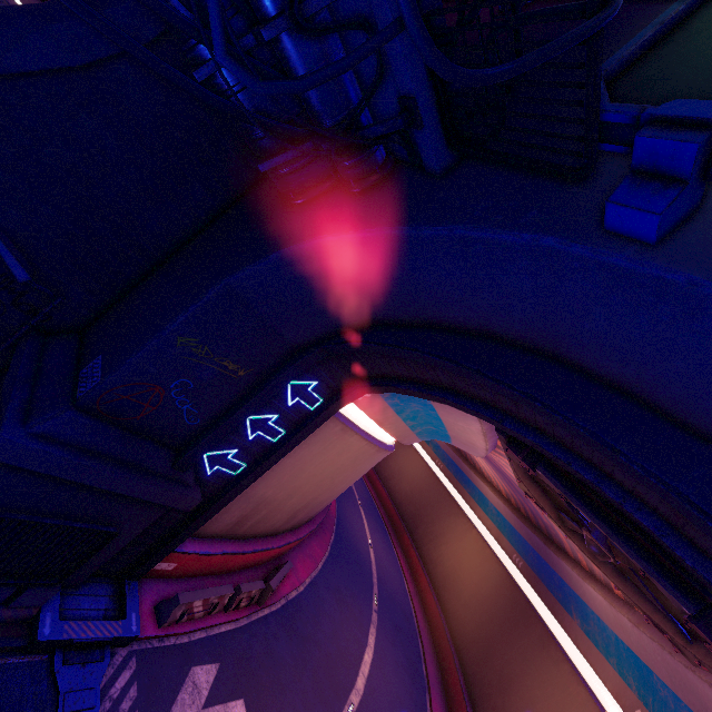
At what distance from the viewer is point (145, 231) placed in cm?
841

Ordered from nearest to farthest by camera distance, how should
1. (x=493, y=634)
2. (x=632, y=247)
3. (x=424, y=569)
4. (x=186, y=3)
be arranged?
(x=632, y=247)
(x=186, y=3)
(x=493, y=634)
(x=424, y=569)

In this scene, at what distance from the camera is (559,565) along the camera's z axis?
21719 mm

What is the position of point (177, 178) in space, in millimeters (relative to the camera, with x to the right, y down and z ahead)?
(-4079, -4054, 8133)

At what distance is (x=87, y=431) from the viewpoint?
7.11 m

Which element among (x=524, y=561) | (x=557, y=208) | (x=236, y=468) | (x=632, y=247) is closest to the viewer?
(x=632, y=247)

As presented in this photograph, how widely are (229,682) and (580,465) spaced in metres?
12.3

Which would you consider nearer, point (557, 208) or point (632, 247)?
point (632, 247)

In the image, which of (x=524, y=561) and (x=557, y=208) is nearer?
(x=557, y=208)

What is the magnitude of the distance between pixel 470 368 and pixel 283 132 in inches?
200

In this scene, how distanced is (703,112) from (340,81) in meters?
4.23

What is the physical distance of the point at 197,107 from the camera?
7602 millimetres

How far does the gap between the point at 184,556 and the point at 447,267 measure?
39.3ft

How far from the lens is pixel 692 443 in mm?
4461

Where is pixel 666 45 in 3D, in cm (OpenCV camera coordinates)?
(328, -328, 376)

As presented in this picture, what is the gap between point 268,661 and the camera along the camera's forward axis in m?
12.9

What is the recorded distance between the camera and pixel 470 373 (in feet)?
21.2

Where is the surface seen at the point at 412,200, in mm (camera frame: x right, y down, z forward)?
(866, -2391, 5484)

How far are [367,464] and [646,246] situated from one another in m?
15.9

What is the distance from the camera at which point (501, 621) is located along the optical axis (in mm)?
24828

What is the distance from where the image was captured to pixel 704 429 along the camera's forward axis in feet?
14.0

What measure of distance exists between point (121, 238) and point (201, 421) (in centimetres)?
464

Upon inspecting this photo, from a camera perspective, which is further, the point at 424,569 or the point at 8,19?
the point at 424,569
